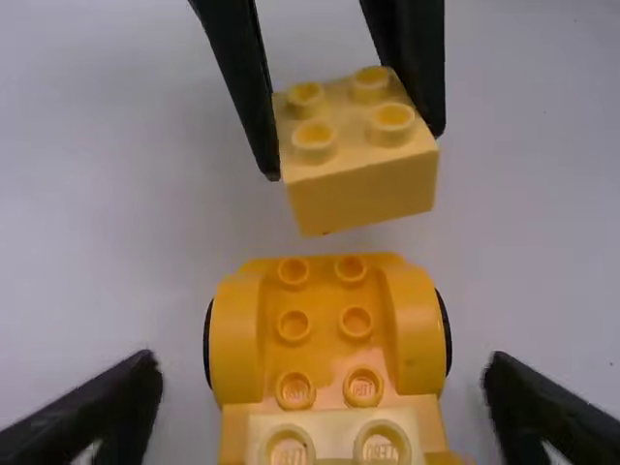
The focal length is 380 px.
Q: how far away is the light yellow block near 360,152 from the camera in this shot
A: 7.9 centimetres
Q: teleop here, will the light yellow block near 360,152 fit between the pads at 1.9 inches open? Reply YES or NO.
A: YES
